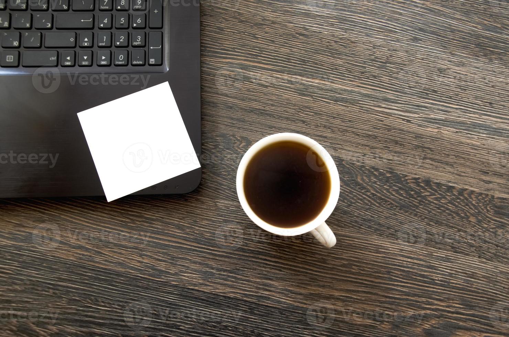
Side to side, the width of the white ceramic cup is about 8 centimetres.
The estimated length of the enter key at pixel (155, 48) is 3 centimetres.
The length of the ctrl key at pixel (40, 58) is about 3 centimetres.
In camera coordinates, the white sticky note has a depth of 36 centimetres.
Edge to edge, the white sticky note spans 8 centimetres.
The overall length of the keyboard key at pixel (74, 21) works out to 3 centimetres.
